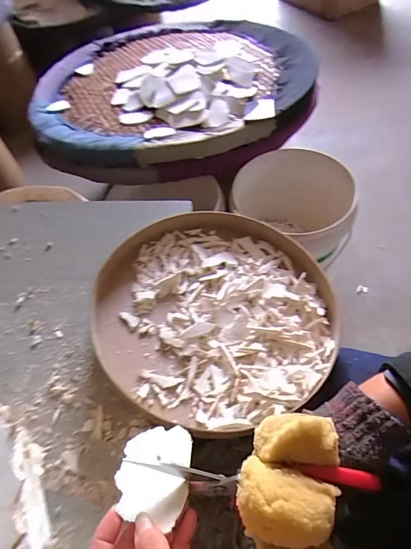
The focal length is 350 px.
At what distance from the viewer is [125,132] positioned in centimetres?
93.2

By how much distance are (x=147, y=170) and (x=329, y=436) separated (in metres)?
0.772

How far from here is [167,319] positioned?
0.458m

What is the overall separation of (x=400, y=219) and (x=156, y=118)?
2.647ft

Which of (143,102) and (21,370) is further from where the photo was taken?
(143,102)

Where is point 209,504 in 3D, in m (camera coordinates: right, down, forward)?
(0.007, 0.369, 0.570)

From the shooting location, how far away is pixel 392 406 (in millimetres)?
260

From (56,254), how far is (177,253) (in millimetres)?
189

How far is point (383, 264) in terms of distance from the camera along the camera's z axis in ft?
3.475

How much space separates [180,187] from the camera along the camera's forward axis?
902mm

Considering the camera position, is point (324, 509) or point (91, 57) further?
point (91, 57)

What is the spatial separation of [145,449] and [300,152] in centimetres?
77.4

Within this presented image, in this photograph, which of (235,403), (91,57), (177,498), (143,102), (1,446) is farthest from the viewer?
(91,57)

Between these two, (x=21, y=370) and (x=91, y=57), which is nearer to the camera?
(x=21, y=370)

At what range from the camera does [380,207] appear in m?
1.143

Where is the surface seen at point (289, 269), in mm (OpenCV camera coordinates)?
(123, -7, 517)

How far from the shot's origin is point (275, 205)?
39.74 inches

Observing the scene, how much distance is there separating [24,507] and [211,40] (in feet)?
4.770

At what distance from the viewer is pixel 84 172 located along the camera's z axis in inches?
37.99

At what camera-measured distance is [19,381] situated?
1.413ft

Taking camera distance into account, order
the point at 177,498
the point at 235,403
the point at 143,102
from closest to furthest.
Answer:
the point at 177,498 < the point at 235,403 < the point at 143,102

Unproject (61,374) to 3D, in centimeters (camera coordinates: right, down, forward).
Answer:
(-17.6, 12.2, 43.4)

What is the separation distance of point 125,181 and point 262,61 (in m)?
0.562
